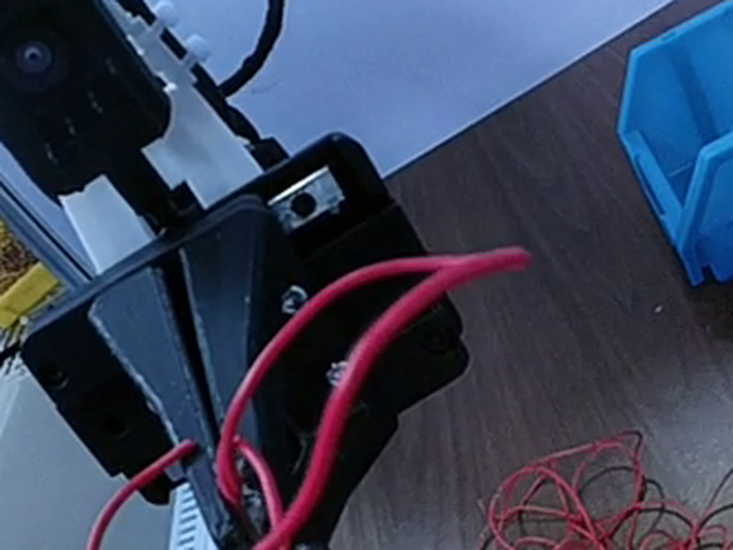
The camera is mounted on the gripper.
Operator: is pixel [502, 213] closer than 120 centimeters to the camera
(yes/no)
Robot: Yes
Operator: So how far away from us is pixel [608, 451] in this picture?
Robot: 43.9 centimeters
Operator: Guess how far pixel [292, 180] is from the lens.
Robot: 18.9 centimeters
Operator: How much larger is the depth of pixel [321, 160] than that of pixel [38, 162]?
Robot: 3.8 centimeters
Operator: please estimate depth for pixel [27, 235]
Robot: 87.8 centimeters
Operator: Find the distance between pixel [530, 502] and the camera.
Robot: 44.5 centimeters
